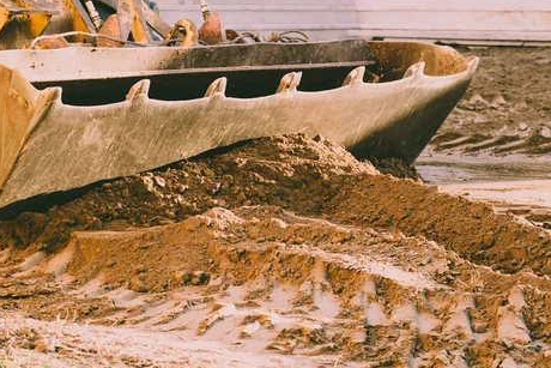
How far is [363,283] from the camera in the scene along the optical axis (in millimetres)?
9064

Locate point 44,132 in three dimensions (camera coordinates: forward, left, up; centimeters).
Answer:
(974, 97, 22)

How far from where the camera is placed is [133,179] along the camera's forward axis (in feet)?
36.2

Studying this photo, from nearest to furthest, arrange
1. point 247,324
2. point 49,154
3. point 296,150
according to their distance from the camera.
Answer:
1. point 247,324
2. point 49,154
3. point 296,150

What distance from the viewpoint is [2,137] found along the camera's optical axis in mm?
9915

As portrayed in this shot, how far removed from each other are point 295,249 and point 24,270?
1.28 m

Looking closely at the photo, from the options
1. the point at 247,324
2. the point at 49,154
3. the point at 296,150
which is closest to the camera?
the point at 247,324

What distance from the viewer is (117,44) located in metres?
12.3

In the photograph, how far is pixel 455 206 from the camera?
36.5ft

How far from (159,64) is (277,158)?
840 millimetres

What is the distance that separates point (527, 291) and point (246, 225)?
6.31 ft

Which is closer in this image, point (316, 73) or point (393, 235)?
point (393, 235)

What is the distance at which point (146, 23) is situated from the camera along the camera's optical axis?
42.7ft

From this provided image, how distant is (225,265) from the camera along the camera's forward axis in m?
9.62

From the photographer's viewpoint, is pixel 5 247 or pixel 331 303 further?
pixel 5 247

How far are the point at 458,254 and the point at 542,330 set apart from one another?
2114 millimetres

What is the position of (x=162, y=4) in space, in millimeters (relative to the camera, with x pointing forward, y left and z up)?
(27012, 1325, 2103)

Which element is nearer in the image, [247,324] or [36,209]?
[247,324]

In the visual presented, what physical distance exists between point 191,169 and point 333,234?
1.43 m

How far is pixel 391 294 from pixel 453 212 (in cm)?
224

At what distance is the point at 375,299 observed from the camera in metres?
8.82

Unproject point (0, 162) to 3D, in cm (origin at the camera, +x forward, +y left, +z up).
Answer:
(995, 119, 9)

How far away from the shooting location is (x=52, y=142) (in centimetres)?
989
